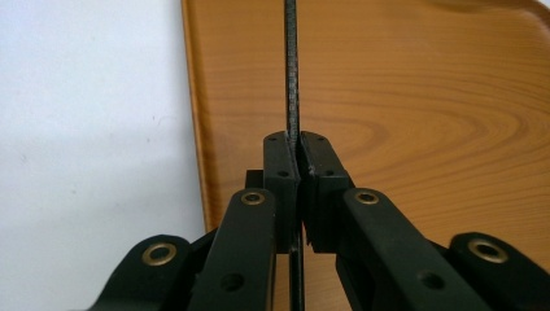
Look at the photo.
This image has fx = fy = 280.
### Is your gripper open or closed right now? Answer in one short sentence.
My gripper is closed on a thin, dark object.

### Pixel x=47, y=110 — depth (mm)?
131 mm.

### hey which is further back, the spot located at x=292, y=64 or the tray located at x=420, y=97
The tray.

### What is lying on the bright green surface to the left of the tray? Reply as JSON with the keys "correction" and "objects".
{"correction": "The surface to the left of the tray is white, not bright green.", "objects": []}

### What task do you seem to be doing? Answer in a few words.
Moving a thin, dark item over a tray.

